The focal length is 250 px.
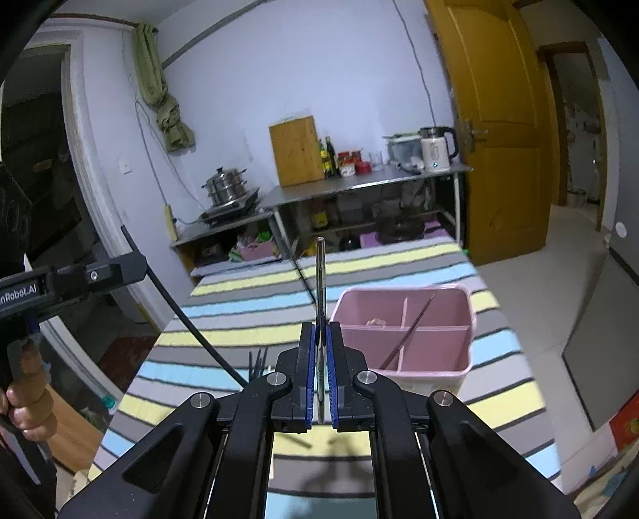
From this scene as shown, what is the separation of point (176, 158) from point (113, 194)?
691mm

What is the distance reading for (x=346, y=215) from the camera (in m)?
1.581

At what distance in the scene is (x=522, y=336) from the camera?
91.3cm

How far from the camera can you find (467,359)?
0.197 m

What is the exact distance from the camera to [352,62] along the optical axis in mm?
1171

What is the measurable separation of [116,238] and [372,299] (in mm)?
1415

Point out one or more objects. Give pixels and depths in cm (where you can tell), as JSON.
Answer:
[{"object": "slim silver metal utensil", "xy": [320, 272]}, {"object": "yellow door", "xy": [499, 120], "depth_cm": 94.7}, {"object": "table stand steel shelves", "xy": [360, 184], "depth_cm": 119.6}, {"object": "organizer", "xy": [431, 379], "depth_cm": 19.6}]

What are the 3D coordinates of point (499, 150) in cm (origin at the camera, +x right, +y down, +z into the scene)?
(109.7, -70.2, 104.7)

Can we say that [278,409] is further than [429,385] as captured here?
No

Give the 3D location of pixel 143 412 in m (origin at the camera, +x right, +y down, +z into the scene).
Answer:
(-0.342, 0.285, 0.329)

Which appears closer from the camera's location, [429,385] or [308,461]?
[429,385]

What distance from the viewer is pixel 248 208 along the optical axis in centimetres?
140.0

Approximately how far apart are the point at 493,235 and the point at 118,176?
92.73 inches

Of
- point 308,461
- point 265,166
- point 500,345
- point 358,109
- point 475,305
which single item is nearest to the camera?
point 308,461

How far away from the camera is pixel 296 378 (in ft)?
0.263

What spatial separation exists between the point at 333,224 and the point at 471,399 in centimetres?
146.9

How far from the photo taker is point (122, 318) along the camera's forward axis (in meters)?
2.021

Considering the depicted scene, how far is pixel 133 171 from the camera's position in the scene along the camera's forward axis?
1.076 metres
